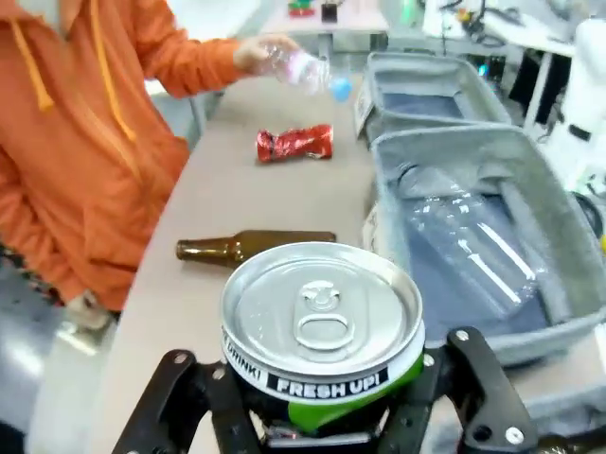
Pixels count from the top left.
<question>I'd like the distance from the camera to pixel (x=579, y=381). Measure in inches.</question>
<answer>10.6 in</answer>
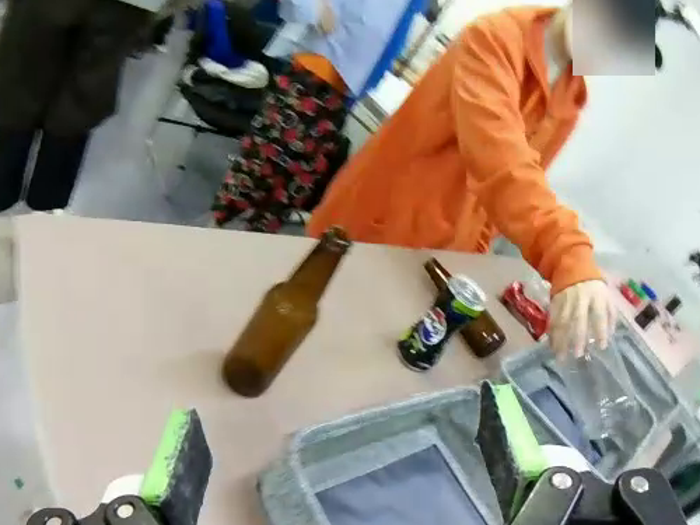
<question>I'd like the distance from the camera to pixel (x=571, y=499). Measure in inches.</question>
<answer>3.3 in</answer>
